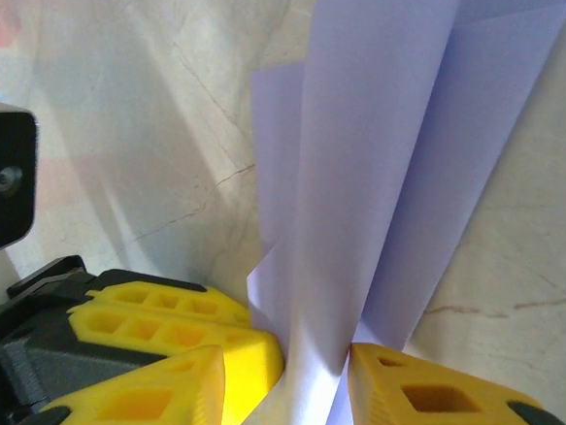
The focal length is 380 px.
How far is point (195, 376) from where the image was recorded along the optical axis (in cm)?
7.3

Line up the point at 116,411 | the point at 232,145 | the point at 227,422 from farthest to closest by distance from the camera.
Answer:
the point at 232,145, the point at 227,422, the point at 116,411

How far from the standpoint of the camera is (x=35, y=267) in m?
0.38

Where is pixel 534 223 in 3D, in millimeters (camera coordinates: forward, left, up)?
(69, -46, -2)

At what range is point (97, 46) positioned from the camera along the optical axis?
0.18 meters

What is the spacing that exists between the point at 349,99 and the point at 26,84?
0.953ft

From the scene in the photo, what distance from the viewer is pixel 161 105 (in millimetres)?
150

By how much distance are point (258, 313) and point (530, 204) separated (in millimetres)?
81

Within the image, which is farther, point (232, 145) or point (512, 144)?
point (232, 145)

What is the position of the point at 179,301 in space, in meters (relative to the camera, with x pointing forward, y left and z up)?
(0.130, 0.036, -0.031)

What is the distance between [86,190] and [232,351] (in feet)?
0.56

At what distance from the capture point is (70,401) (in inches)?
2.58

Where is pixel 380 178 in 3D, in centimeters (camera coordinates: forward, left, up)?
(7.7, -2.0, 0.7)

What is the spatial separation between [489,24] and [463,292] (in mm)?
51

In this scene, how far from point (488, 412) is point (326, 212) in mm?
47

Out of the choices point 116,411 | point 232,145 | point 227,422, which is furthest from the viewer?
point 232,145

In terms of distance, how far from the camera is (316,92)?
82mm

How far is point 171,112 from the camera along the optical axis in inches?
5.76

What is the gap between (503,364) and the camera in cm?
7.7

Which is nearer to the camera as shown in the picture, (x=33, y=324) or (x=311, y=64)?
(x=311, y=64)

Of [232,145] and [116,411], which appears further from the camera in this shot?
[232,145]

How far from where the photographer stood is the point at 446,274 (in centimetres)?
8.2
